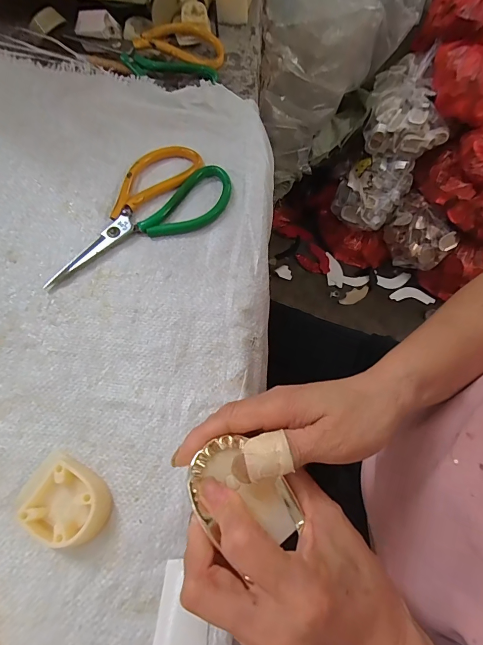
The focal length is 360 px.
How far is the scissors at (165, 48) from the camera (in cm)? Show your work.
Edges: (121, 54), (223, 63)
Actual span across the view ~ 11.8 cm
Span in the image = sqrt((223 - 121)**2 + (63 - 54)**2) = 102 px
Distance = focal length * actual span / span in the image = 360 * 11.8 / 102 = 41.6 cm
